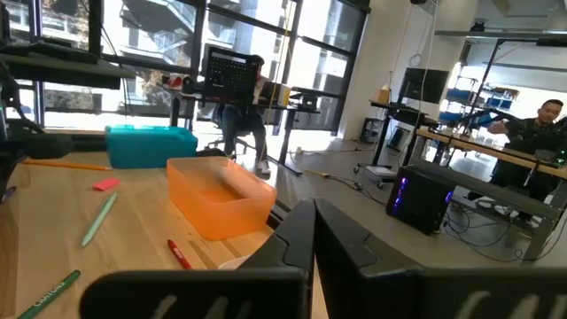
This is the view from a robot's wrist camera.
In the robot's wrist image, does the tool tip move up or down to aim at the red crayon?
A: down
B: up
A
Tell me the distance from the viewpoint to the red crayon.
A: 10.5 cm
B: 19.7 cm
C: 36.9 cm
C
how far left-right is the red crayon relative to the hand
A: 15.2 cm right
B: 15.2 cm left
B
